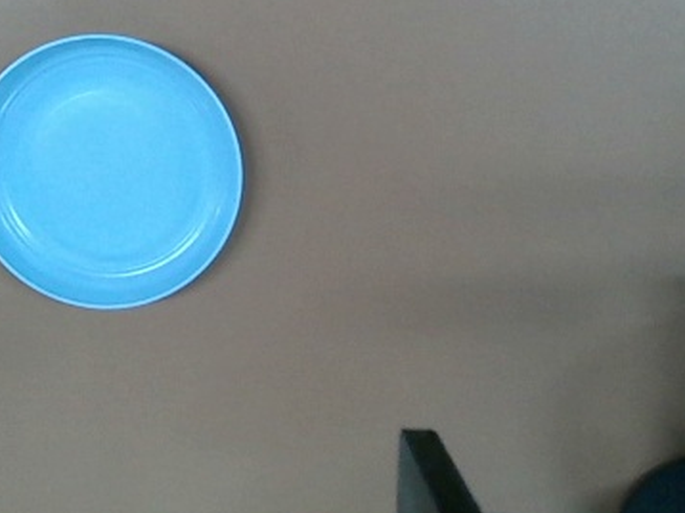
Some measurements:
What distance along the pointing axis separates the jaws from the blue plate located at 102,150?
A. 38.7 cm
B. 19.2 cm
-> A
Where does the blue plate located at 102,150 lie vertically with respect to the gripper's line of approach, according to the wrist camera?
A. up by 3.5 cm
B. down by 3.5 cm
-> A
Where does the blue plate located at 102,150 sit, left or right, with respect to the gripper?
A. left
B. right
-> A
